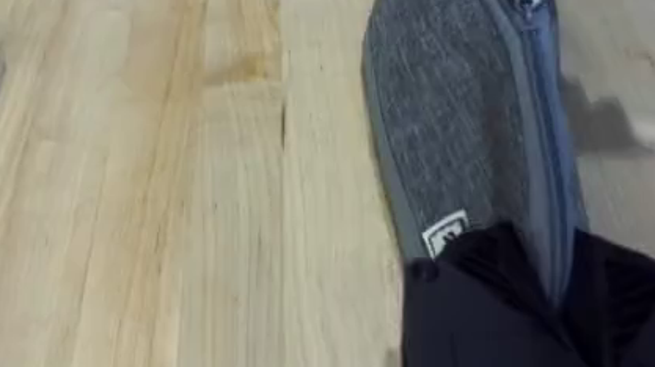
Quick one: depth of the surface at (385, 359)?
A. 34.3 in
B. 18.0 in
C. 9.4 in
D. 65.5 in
C

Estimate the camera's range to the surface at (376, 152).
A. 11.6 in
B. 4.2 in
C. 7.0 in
A

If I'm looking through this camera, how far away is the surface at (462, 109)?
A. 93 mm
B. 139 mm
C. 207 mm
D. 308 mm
C

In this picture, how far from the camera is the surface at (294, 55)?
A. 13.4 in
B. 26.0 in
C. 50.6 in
A

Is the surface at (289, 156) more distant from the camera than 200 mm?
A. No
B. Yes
B

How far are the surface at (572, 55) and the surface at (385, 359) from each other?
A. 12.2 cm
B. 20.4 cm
B

